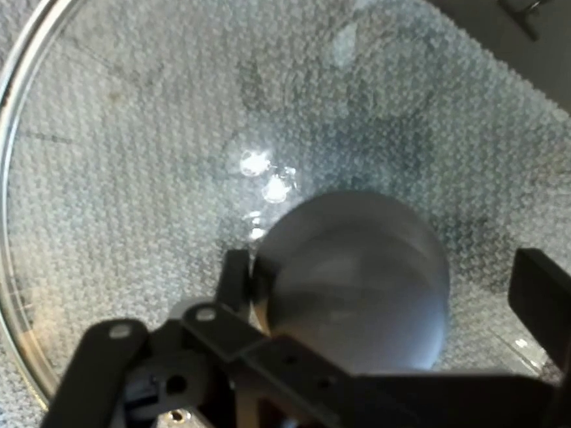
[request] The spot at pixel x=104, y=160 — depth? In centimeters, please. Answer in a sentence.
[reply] The image puts the spot at pixel x=104, y=160 at a depth of 17.7 cm.
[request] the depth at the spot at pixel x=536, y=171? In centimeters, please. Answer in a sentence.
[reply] Judging by eye, the spot at pixel x=536, y=171 is 17.4 cm from the camera.
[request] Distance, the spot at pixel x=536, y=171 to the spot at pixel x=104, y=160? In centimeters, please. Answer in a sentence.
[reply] From the spot at pixel x=536, y=171 to the spot at pixel x=104, y=160 it is 15.8 cm.
